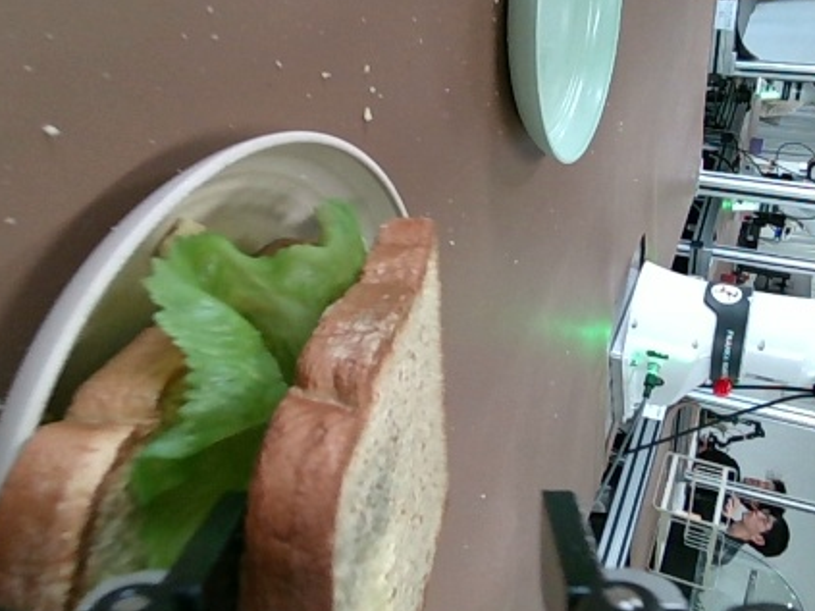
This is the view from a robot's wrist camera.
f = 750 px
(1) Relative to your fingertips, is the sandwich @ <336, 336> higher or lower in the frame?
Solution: higher
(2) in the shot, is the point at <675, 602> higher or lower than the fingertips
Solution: lower
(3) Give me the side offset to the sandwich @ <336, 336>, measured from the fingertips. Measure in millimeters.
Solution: 14 mm left
